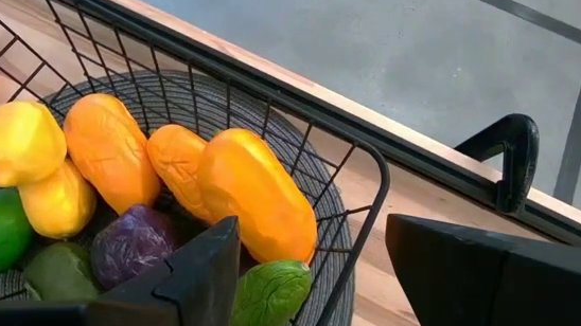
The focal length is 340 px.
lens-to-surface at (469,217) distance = 32.4 cm.
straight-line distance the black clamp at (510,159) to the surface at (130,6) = 40.0 cm.
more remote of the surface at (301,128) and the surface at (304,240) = The surface at (301,128).
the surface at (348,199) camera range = 32.0 cm.
